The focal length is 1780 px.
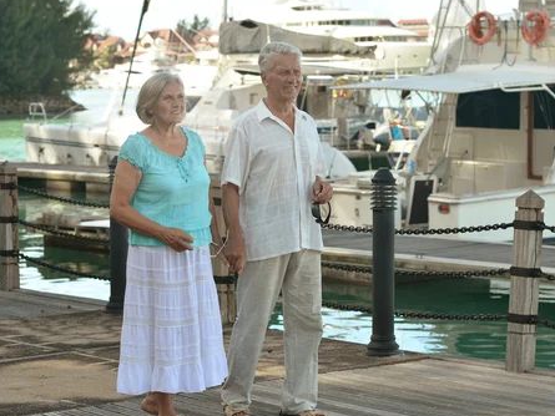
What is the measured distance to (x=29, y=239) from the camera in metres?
33.2

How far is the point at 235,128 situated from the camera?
8.66 metres

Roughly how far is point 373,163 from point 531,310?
39.9m

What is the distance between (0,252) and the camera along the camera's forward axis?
15655 millimetres

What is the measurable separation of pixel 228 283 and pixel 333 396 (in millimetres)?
3373

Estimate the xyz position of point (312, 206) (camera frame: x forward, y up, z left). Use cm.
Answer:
(885, 1, -17)

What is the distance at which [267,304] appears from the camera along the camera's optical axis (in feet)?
29.0

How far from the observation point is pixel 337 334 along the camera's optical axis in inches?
797

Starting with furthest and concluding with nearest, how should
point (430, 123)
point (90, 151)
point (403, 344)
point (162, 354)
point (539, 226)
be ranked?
1. point (90, 151)
2. point (430, 123)
3. point (403, 344)
4. point (539, 226)
5. point (162, 354)

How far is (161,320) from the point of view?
835 centimetres

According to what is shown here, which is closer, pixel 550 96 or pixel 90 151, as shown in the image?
pixel 550 96

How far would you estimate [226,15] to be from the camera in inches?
2331

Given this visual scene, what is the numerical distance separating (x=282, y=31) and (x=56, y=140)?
7081 millimetres

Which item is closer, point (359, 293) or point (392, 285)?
point (392, 285)

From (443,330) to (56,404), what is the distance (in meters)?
11.9

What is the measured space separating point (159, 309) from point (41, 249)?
23109 mm

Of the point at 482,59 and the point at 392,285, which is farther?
the point at 482,59

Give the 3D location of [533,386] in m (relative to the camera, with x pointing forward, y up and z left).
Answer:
(10.49, -1.06, -1.51)

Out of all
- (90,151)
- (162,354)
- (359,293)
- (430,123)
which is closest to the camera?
(162,354)

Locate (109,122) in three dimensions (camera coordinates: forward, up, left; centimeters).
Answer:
(4805, 230, 453)

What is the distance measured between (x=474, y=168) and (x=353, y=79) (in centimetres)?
2470

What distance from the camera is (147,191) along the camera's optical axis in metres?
8.36

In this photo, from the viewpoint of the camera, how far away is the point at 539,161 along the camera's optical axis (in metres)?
28.0
